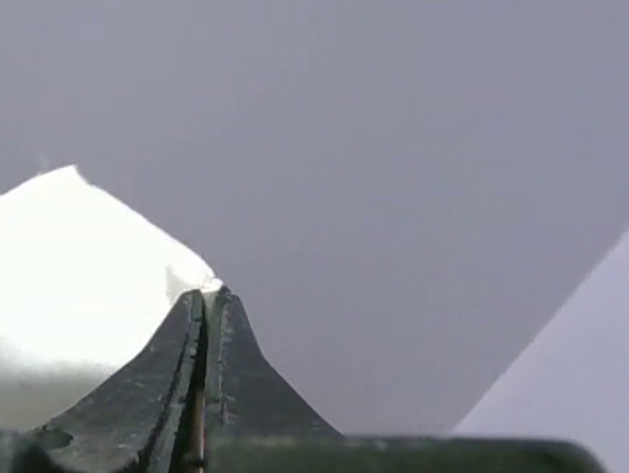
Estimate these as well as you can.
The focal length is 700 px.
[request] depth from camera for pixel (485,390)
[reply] 81.8 cm
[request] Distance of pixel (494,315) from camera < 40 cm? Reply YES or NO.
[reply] NO
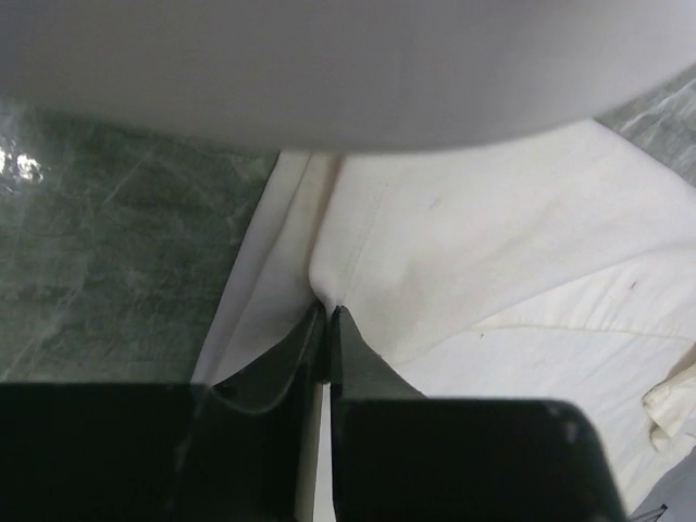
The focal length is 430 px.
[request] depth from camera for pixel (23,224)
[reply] 9.8 cm
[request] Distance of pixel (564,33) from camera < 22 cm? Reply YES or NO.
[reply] YES
